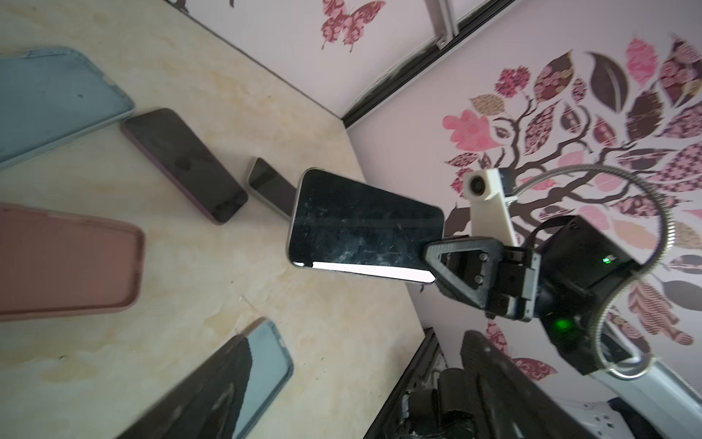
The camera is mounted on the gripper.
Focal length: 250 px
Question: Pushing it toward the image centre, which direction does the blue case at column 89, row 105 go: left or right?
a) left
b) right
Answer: b

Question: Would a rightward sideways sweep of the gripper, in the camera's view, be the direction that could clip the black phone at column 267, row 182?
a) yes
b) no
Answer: b

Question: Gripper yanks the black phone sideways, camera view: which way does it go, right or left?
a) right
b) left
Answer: a

